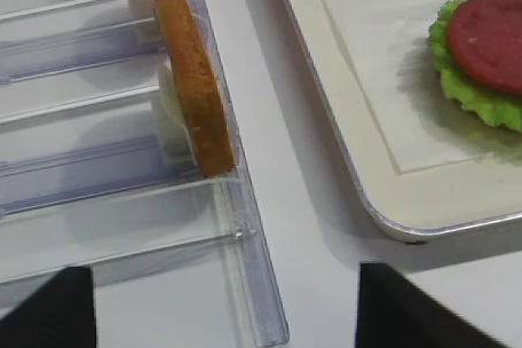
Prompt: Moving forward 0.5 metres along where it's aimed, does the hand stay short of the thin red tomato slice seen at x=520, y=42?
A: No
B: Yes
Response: A

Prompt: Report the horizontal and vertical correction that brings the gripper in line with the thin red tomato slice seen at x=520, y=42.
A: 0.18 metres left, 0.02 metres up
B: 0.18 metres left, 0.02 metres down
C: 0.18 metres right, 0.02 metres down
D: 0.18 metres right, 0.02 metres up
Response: D

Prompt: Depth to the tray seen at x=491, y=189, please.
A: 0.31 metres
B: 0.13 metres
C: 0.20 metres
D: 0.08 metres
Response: A

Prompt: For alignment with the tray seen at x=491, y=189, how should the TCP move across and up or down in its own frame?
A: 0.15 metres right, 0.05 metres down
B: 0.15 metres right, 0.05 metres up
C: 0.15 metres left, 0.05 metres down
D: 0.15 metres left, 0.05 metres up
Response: A

